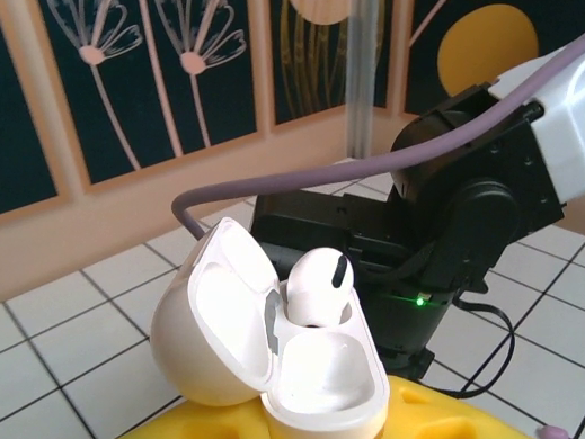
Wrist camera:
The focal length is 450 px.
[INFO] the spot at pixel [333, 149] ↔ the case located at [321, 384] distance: 93 centimetres
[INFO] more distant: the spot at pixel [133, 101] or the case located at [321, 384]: the spot at pixel [133, 101]
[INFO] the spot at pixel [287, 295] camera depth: 10 centimetres
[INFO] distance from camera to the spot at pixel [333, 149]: 98 centimetres
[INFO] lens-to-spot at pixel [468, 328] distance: 51 centimetres
